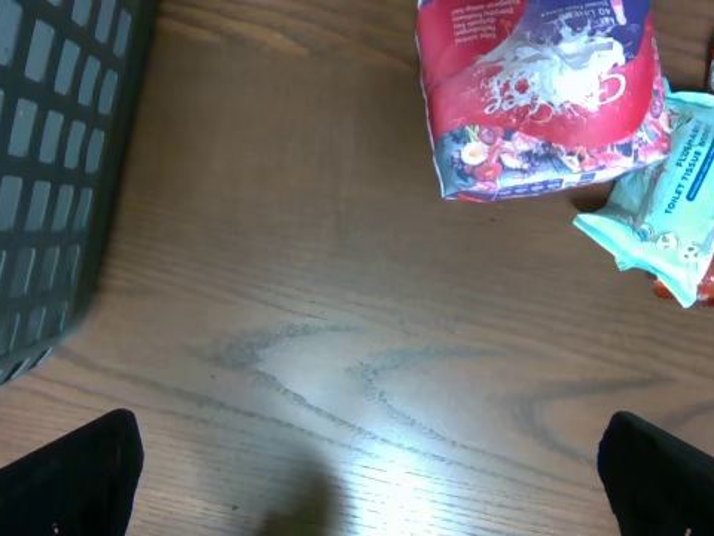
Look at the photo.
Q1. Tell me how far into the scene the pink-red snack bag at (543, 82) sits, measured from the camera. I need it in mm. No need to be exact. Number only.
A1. 265

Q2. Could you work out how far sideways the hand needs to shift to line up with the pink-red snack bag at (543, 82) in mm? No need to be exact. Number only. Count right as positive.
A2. 98

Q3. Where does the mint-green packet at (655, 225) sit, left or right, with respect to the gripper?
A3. right

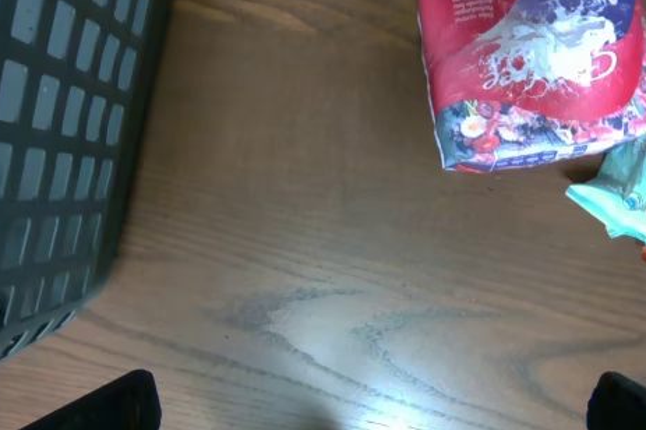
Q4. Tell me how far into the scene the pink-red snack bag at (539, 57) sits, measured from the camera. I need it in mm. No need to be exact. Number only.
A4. 262

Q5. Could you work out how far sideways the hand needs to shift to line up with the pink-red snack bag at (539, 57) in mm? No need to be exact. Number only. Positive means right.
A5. 98

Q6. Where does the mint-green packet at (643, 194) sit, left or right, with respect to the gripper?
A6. right

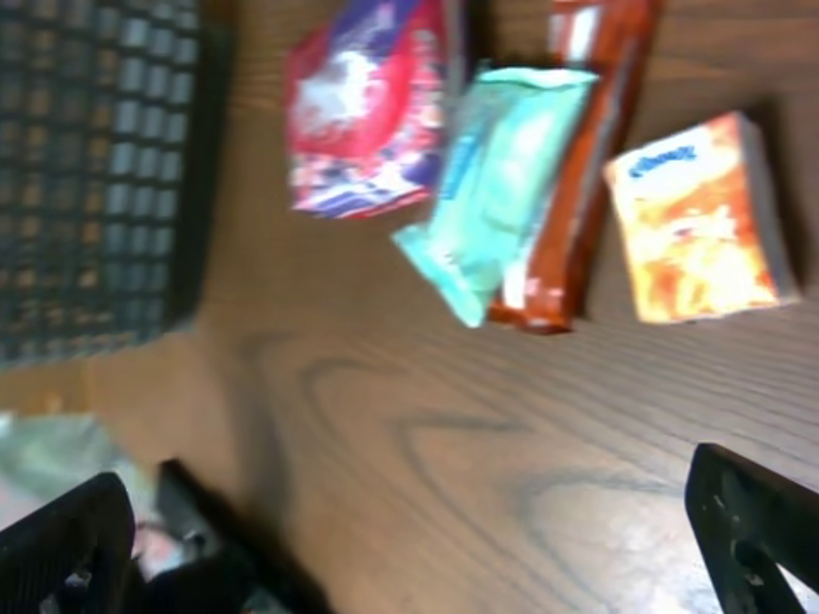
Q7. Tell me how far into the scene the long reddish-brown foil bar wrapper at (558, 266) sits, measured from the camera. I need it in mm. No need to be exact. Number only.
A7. 261

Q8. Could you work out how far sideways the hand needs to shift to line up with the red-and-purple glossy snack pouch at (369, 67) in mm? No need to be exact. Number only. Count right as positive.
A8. -14

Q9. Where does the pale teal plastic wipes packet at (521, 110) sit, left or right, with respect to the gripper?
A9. right

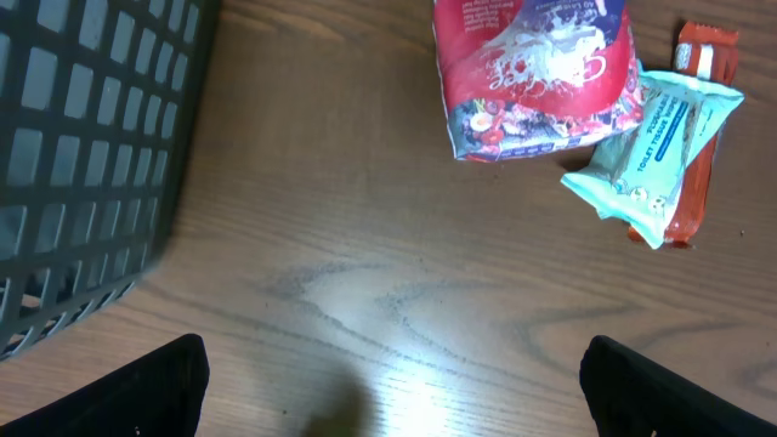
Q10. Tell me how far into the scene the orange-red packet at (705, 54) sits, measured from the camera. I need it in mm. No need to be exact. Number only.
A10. 298

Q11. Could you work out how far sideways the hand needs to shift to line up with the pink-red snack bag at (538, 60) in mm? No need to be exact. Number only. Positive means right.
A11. 98

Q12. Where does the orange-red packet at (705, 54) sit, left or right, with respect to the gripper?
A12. right

